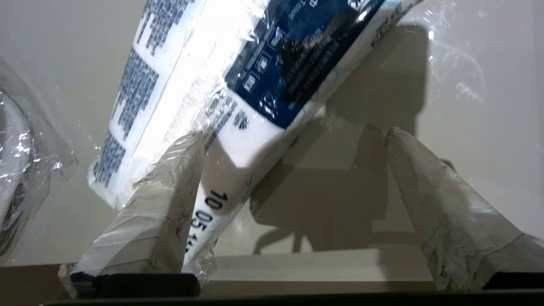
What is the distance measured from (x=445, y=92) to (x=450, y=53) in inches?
1.67

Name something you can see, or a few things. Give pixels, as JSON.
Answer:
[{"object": "tissue pack", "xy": [191, 63]}]

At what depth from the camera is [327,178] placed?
38.1 cm

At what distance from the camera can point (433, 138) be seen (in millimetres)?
321

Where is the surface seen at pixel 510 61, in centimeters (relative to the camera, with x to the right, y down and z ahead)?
(24.8, -9.8, 28.2)

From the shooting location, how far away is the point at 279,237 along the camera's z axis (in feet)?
1.428

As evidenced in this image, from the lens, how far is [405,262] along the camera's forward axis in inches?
14.78

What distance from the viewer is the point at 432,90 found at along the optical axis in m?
0.312

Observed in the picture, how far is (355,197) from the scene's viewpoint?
0.373 meters

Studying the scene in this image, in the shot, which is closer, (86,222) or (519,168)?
(519,168)

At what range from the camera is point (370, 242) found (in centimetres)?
38.3

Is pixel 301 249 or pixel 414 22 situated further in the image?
pixel 301 249

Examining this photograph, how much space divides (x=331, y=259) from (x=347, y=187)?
0.121 metres

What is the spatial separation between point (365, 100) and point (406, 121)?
0.055 m

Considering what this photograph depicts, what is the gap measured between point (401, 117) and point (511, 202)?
0.156 meters

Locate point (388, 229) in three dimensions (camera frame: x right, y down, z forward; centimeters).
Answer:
(15.5, 10.1, 36.9)

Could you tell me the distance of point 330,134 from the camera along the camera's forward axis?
1.189 feet
